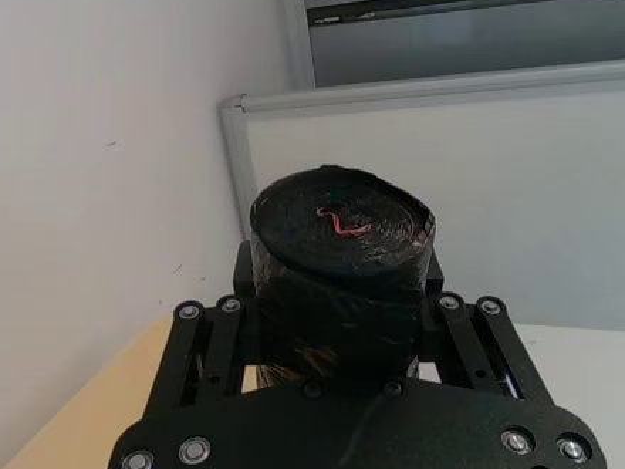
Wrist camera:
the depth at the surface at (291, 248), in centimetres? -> It's about 12.9 cm away.
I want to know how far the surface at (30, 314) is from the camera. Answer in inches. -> It's 18.6 in away.
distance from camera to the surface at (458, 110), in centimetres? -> About 66.5 cm from the camera.
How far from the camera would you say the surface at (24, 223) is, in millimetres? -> The depth is 463 mm.
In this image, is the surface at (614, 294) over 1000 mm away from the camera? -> no
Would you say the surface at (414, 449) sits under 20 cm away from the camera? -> yes
